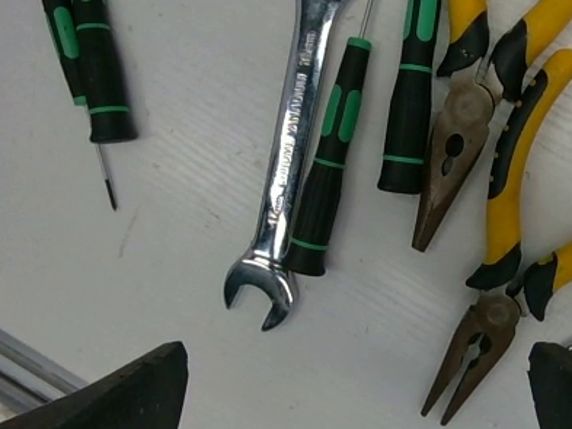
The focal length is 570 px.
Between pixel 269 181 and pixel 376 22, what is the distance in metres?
0.079

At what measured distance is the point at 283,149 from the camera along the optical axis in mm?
252

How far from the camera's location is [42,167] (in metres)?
0.296

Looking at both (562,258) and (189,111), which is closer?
(562,258)

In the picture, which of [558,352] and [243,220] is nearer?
[558,352]

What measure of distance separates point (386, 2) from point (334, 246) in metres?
0.102

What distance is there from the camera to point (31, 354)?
1.044 ft

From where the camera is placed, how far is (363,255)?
250 millimetres

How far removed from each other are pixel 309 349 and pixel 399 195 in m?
0.084

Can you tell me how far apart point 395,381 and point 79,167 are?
18.0 centimetres

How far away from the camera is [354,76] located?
9.14 inches

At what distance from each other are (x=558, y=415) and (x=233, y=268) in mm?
174

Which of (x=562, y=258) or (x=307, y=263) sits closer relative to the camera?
(x=562, y=258)

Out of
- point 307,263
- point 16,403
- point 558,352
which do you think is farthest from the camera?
point 16,403

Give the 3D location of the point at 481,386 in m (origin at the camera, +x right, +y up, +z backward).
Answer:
(0.086, -0.076, -0.240)

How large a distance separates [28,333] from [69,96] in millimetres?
127

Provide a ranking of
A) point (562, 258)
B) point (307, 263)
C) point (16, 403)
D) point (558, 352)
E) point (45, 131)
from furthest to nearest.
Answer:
1. point (16, 403)
2. point (45, 131)
3. point (307, 263)
4. point (562, 258)
5. point (558, 352)

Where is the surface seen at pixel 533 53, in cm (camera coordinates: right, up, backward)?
(9.1, 6.0, -20.7)

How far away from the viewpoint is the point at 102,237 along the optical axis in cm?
29.1

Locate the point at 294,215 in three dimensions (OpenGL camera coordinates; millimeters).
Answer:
(4, -1, -254)

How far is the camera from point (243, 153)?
261 millimetres

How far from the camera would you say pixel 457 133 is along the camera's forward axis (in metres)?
0.220

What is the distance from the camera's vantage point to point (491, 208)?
218mm
